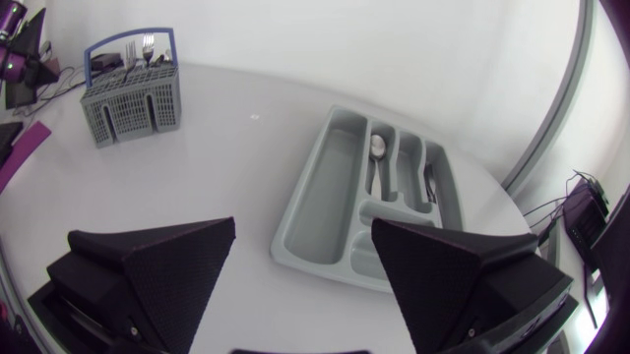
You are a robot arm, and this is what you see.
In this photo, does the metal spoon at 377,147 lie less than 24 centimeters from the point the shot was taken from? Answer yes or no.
no
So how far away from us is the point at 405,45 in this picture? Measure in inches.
21.8 inches
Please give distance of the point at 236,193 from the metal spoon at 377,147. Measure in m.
0.295 meters
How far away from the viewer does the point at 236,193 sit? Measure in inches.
13.0 inches
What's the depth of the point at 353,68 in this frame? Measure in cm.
64.1 centimeters
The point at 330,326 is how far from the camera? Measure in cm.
20.5 centimeters
